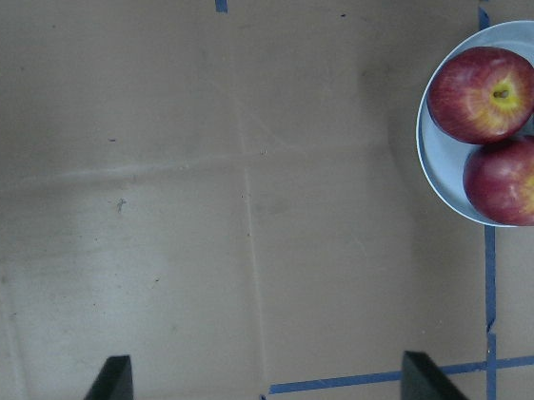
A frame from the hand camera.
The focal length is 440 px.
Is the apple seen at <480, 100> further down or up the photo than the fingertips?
up
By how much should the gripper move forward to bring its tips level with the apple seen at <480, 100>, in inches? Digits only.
7.8
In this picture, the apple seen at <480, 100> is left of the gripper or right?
right
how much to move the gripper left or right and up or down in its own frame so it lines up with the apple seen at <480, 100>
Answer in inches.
7.1 right, 4.8 up
